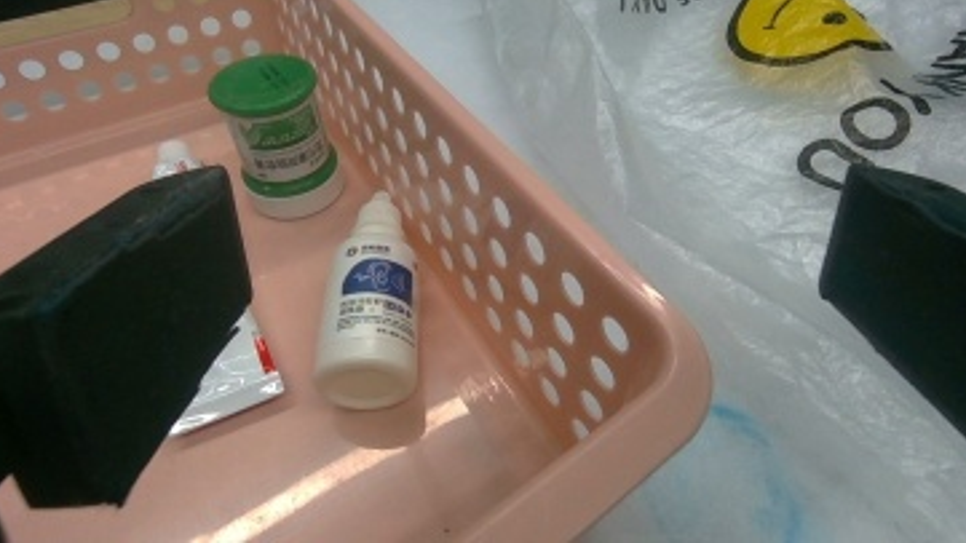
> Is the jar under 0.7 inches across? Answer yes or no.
no
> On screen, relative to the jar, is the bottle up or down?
down
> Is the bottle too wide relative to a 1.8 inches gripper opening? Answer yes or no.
no
